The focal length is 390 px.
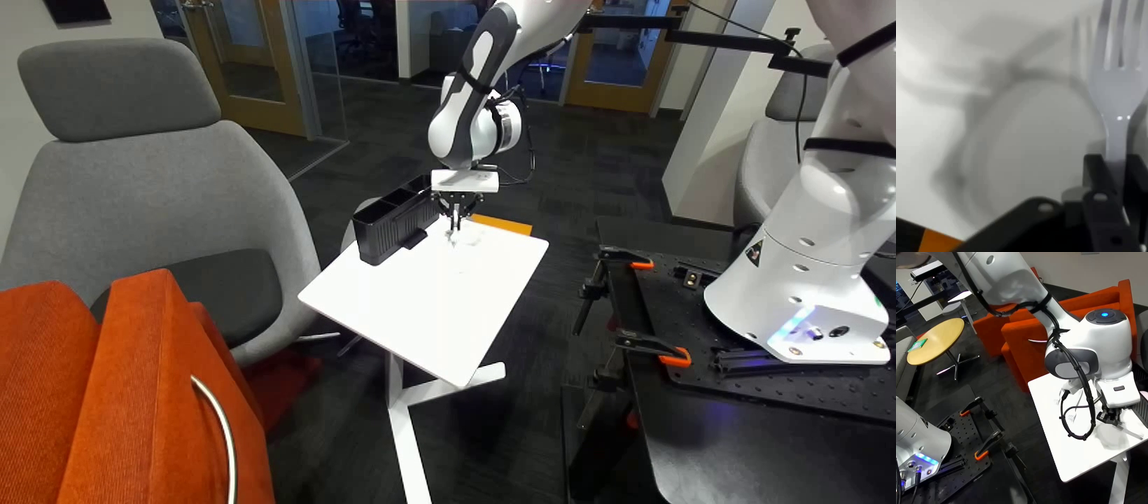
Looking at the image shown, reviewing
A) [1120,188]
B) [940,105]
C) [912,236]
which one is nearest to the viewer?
[1120,188]

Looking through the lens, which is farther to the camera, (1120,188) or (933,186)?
(933,186)

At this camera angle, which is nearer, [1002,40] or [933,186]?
[1002,40]

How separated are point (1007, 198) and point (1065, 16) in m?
0.09

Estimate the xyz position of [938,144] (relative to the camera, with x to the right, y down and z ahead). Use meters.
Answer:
(-0.040, 0.009, 0.189)

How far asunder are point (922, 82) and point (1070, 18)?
7.2 centimetres

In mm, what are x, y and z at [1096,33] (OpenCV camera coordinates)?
(32, -40, 168)

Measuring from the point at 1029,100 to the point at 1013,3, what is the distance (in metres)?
0.04

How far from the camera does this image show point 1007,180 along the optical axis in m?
0.20

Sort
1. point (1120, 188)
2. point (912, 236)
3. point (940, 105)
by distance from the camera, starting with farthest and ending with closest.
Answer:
point (912, 236), point (940, 105), point (1120, 188)

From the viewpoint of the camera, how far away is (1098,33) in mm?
166

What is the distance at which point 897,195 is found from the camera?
0.648 ft

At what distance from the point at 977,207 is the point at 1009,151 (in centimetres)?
3.5

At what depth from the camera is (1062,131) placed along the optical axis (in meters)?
0.19

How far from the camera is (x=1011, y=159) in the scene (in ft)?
0.63

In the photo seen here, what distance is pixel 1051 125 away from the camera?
18.5cm

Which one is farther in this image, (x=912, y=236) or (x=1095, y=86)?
(x=912, y=236)

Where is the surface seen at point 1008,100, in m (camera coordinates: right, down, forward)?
(-0.006, -0.012, 0.182)

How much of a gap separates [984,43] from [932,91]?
0.108 ft

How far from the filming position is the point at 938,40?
0.17m

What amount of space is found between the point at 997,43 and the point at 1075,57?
3.5 cm

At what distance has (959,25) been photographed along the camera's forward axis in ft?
0.56

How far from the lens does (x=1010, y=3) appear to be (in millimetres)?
167
